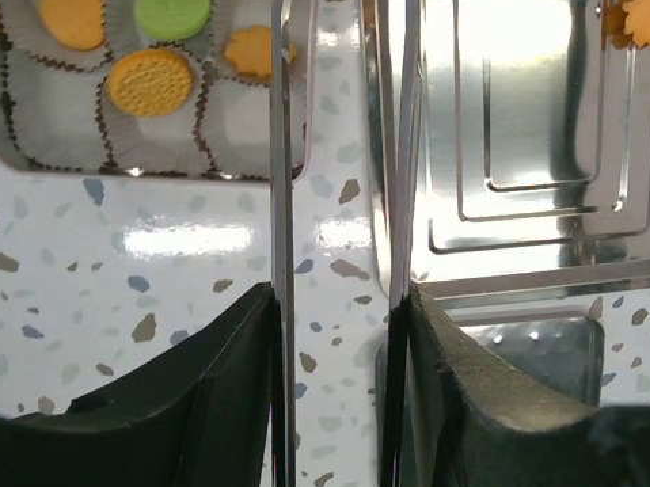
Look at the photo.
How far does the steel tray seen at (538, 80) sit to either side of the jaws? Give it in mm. right: 130
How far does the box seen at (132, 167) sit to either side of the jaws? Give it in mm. left: 142
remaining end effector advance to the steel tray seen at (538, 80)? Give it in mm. 236
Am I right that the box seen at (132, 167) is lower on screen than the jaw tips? no
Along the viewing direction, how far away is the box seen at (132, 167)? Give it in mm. 335
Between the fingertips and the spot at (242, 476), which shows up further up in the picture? the fingertips
